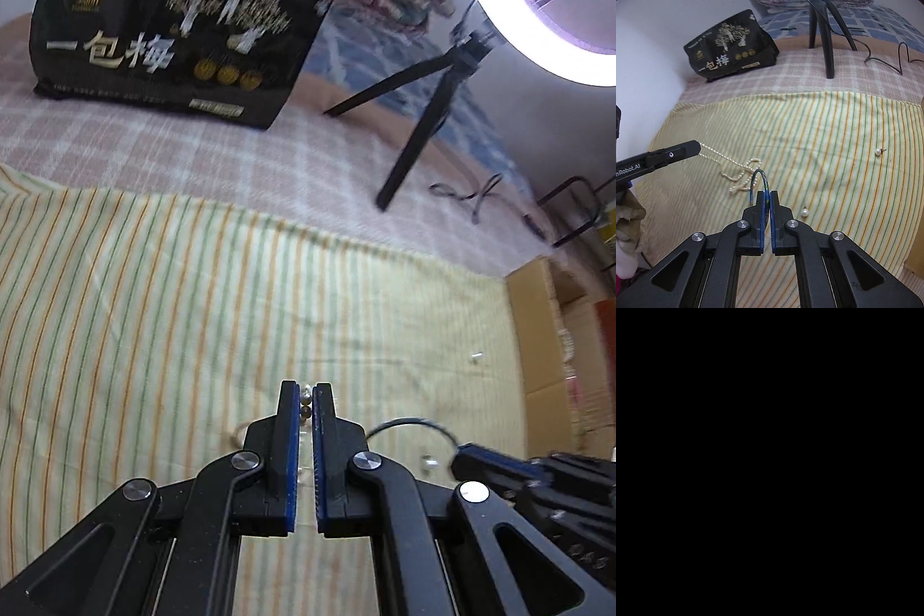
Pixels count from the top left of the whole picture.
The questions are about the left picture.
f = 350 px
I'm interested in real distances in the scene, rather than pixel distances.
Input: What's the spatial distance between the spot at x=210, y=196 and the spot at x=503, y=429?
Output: about 32.6 centimeters
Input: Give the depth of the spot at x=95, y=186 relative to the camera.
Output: about 18.8 centimeters
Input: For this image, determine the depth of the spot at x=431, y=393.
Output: about 25.2 centimeters
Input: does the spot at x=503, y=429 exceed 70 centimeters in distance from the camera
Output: no
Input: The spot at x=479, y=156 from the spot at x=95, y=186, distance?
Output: about 66.4 centimeters
